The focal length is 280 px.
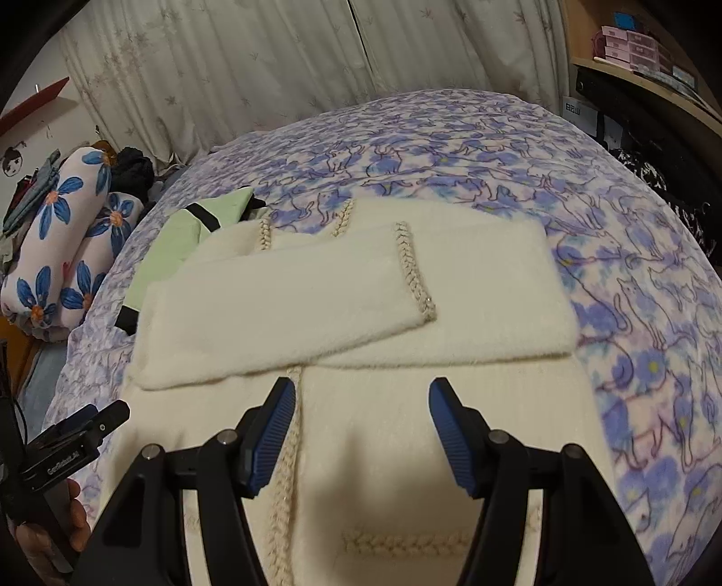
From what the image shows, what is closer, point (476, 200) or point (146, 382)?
point (146, 382)

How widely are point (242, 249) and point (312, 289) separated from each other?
0.572ft

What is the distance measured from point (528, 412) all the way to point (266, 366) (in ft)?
0.761

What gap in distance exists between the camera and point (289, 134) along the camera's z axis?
0.809 metres

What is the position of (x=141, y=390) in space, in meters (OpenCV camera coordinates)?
(-0.299, 0.109, 0.274)

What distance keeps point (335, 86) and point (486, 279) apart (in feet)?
3.936

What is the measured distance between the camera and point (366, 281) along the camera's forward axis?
275 mm

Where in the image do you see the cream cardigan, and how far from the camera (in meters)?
(361, 288), 0.271 meters

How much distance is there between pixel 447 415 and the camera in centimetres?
9.1

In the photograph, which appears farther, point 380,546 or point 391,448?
point 391,448

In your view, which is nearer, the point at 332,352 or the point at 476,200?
the point at 332,352

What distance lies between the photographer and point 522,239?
0.868 feet

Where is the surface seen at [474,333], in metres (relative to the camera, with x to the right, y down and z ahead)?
(0.097, 0.020, 0.224)

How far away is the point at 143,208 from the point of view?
80.8 cm

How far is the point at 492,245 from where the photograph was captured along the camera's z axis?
27.5 cm

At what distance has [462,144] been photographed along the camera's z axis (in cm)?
47.3

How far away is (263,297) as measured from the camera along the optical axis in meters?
0.293

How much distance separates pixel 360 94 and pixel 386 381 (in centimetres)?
125.5
